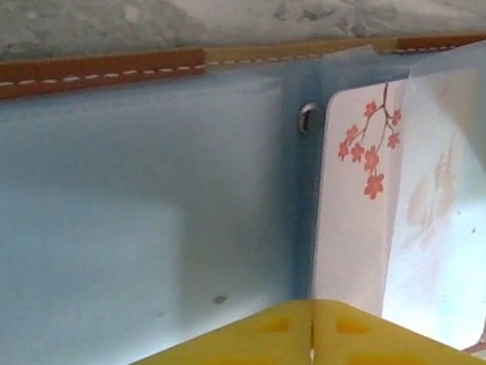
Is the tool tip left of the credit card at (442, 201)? Yes.
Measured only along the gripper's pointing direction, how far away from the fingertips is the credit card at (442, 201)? 37mm.
